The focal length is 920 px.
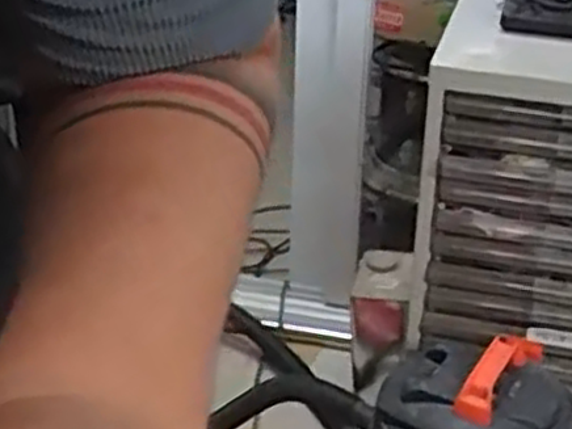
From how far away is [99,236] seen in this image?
11.78 inches

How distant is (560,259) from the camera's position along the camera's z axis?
1159mm

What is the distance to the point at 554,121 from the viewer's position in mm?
1096

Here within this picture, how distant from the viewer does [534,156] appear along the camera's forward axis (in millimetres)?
1123

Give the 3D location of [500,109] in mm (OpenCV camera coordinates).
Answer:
(268, -132, 1128)

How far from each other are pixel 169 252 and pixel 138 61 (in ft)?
0.316

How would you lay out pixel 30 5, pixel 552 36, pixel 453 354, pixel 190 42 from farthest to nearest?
1. pixel 552 36
2. pixel 453 354
3. pixel 190 42
4. pixel 30 5

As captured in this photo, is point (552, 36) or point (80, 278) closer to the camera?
point (80, 278)

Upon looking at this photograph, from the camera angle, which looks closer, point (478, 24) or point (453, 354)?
point (453, 354)

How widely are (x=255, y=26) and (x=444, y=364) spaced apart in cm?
78.0

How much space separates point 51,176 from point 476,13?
105.7cm

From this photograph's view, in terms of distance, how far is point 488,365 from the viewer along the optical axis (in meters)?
1.074

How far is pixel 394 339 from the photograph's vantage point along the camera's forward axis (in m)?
1.525

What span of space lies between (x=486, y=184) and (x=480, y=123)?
0.078m

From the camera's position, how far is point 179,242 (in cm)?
31.2

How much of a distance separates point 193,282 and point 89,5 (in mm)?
109

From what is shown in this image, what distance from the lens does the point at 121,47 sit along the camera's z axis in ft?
1.176

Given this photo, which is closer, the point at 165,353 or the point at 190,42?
the point at 165,353

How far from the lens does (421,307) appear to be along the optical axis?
1225 millimetres

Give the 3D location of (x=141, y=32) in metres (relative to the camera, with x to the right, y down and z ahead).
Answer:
(-0.054, -0.069, 0.355)

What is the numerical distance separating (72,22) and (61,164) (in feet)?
0.169

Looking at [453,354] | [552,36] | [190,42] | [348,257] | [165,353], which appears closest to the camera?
[165,353]

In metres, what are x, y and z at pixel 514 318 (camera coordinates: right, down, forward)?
(0.307, 0.140, 1.211)
